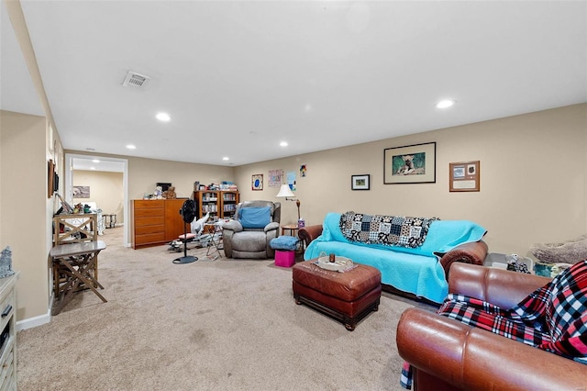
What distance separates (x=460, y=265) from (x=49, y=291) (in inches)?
153

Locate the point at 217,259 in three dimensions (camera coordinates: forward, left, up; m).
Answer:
(4.28, 1.45, -1.22)

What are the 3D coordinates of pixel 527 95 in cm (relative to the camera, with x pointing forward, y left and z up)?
(222, -232, 99)

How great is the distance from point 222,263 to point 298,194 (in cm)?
233

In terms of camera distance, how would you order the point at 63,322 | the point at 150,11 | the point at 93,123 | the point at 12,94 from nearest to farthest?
the point at 150,11
the point at 12,94
the point at 63,322
the point at 93,123

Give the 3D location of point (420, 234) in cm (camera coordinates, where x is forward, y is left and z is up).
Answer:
(307, -174, -54)

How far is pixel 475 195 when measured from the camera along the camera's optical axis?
3033mm

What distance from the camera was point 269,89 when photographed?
2.10 meters

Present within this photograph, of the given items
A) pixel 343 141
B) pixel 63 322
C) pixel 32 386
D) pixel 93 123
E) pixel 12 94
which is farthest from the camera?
pixel 343 141

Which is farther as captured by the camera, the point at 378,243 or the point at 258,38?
the point at 378,243

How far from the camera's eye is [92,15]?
4.06 feet

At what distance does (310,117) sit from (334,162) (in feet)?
6.42

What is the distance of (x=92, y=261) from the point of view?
8.82 ft

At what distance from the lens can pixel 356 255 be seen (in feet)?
10.0

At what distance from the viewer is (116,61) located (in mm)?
1662

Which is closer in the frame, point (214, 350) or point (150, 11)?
point (150, 11)

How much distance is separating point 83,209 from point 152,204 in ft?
6.68

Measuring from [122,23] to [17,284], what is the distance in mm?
2487

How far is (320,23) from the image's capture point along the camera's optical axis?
1.30 metres

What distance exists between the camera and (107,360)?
1.67 m

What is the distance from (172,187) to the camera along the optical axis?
5906mm

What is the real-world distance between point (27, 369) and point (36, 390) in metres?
0.30

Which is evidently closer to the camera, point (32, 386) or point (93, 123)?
point (32, 386)
